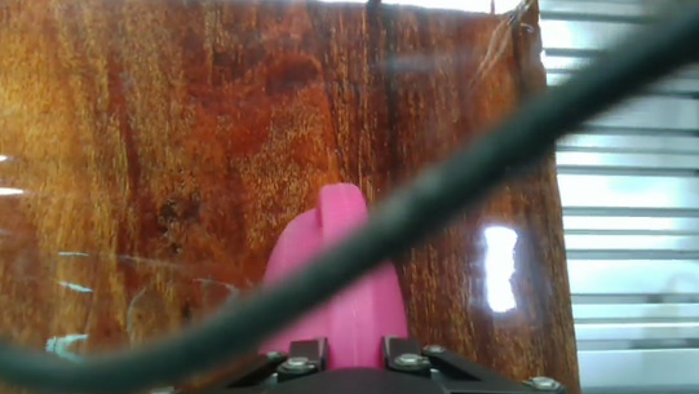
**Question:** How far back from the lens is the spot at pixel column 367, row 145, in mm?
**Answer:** The depth is 531 mm.

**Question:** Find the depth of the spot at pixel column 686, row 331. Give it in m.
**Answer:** I'd say 0.527 m.

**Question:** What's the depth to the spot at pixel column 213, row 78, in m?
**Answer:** The spot at pixel column 213, row 78 sits about 0.530 m away.

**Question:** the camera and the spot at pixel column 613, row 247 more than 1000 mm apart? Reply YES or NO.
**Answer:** NO

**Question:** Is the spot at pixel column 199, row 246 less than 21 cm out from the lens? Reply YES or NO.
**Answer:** NO

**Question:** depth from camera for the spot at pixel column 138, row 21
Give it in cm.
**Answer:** 53.5 cm.

